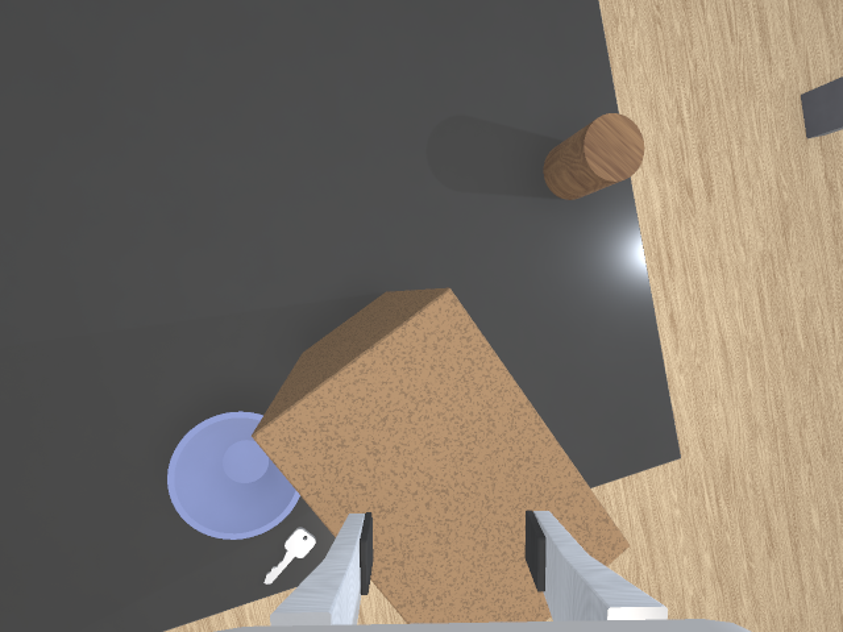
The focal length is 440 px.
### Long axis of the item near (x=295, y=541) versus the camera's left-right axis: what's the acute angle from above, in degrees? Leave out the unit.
47

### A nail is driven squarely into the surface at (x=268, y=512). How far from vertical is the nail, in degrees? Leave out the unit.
49

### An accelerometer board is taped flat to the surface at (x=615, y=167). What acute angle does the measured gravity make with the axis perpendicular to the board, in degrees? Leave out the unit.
0

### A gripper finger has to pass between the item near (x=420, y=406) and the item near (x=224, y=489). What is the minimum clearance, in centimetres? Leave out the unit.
4.1

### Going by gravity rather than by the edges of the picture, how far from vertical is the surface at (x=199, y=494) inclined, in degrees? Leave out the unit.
42

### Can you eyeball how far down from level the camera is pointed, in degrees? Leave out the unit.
79

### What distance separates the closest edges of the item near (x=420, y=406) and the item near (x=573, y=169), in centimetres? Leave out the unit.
18.0

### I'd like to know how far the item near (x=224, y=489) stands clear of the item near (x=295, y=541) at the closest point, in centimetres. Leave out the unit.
3.7

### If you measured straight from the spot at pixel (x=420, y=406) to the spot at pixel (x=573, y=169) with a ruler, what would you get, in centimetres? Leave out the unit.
28.2

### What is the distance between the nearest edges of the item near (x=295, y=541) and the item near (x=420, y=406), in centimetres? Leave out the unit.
8.9

